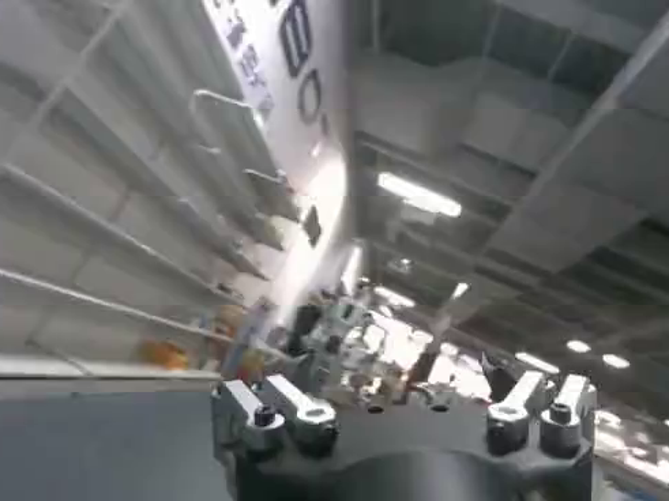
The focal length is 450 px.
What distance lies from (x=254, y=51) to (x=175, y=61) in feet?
3.15

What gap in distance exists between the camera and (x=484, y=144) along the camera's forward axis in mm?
5256

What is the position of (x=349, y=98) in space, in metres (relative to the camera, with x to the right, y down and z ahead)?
(0.196, -1.876, 5.620)

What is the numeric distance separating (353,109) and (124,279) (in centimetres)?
402.6

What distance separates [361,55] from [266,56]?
209.0 centimetres

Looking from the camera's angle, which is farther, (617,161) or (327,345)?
(327,345)

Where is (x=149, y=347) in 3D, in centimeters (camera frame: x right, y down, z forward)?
(-132.4, 70.1, 336.2)

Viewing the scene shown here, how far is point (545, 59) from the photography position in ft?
13.58

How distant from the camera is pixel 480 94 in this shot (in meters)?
4.57

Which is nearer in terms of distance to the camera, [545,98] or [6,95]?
[6,95]

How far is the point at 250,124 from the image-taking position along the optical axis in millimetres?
2868

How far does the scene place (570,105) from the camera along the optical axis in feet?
14.04

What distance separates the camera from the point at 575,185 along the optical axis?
4279 mm

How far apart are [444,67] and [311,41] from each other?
5.314ft

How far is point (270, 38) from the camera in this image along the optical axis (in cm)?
328.4

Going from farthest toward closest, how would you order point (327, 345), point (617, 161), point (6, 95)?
1. point (327, 345)
2. point (617, 161)
3. point (6, 95)

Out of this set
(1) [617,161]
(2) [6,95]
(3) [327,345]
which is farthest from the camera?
(3) [327,345]

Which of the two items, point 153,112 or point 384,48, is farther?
point 384,48

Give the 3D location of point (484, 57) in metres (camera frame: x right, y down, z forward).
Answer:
(1.544, -1.983, 4.533)

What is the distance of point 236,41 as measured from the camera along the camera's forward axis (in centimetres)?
290.3

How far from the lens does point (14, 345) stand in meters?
2.15

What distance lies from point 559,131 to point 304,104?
259.3 centimetres

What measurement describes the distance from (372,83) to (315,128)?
3.074ft
